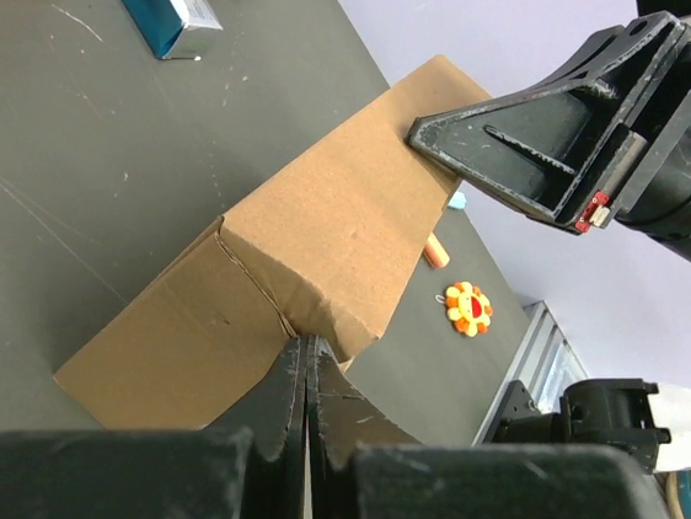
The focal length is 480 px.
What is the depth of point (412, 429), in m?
0.450
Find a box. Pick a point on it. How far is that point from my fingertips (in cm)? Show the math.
Where the fingertips would meet: at (306, 349), depth ≈ 14.9 cm
Box: at (315, 255), depth ≈ 15.2 cm
Forward = object depth - fingertip depth = 15.2 - 14.9 = 0.3 cm
Right of the fingertips ≈ 0.3 cm
Down from the fingertips ≈ -2.9 cm
Distance = sqrt(forward^2 + right^2 + down^2) = sqrt(0.3^2 + 0.3^2 + (-2.9)^2) = 2.9 cm
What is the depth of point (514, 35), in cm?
63.4
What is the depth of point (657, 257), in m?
0.643
